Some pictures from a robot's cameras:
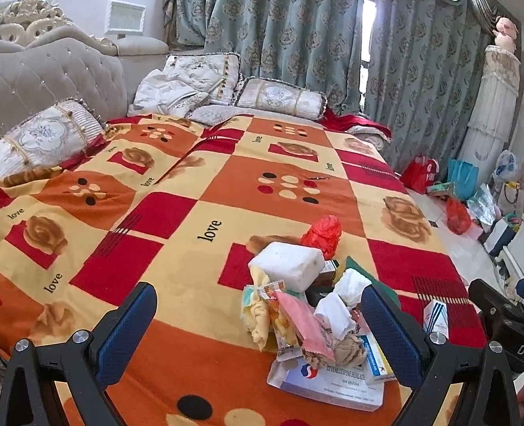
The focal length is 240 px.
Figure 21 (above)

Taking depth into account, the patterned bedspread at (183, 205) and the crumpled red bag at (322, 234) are twenty-six centimetres apart.
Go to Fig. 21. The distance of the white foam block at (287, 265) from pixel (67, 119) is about one hundred three centimetres.
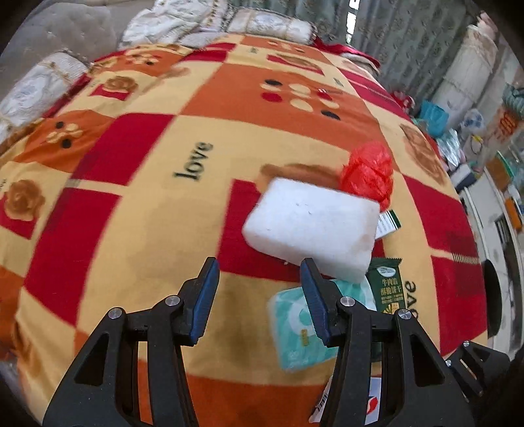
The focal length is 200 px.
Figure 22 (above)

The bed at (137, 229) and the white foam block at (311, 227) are fourteen centimetres apart.
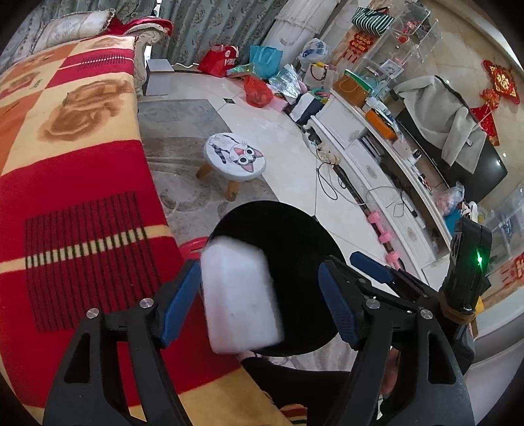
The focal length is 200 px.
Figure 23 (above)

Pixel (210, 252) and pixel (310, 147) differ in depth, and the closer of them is pixel (210, 252).
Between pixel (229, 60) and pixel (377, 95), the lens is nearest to pixel (377, 95).
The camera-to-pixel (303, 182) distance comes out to one hundred twenty-one centimetres.
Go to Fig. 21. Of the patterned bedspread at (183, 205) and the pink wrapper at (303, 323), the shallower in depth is the pink wrapper.
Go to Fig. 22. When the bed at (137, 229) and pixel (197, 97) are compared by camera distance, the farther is pixel (197, 97).
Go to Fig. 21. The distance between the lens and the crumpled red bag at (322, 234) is thirty-six centimetres.
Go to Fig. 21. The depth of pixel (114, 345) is six centimetres.
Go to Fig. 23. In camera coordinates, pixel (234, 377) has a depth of thirteen centimetres.
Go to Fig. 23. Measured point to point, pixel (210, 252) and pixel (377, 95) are one hundred seventy-six centimetres apart.
